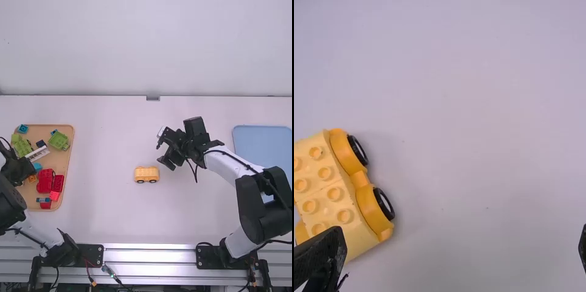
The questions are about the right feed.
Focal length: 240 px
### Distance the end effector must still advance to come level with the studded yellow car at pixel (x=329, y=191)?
2.3 in.

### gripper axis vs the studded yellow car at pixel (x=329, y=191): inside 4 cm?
Nope.

